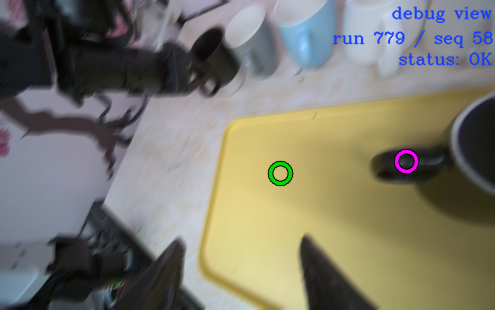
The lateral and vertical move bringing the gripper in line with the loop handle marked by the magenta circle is 5.4 in right and 0.6 in up.
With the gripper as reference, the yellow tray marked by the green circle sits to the right.
